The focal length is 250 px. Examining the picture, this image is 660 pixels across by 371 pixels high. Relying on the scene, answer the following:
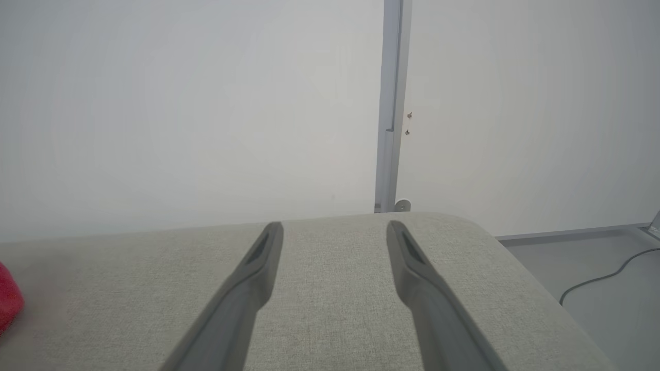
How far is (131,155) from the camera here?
505 mm

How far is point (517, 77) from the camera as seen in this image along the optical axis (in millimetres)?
575

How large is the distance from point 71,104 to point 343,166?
1.754 ft

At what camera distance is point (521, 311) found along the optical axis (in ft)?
0.883

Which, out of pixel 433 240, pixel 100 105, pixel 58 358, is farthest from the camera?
pixel 100 105

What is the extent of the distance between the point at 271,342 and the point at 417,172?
55.1 centimetres

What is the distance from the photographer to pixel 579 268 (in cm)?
76.2

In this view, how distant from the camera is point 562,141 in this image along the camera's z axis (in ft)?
2.159

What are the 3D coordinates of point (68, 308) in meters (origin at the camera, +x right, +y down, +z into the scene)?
(-0.296, 0.141, 0.271)

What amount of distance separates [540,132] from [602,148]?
0.722 feet

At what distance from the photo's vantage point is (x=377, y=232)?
397mm

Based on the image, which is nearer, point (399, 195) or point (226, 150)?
point (226, 150)

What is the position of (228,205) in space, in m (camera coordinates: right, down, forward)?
(-0.234, 0.049, 0.583)

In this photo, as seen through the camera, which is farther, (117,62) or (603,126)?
(603,126)

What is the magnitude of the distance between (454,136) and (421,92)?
146 millimetres

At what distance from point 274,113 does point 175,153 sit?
0.722ft

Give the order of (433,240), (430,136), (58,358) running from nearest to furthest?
(58,358), (433,240), (430,136)

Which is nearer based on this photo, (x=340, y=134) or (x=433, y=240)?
(x=433, y=240)

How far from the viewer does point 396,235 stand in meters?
0.093

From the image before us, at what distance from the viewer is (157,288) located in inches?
11.65

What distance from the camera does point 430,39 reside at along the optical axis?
52.5cm

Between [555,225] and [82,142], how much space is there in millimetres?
1265

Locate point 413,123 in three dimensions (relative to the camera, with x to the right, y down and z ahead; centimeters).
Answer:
(20.0, -14.6, 61.0)
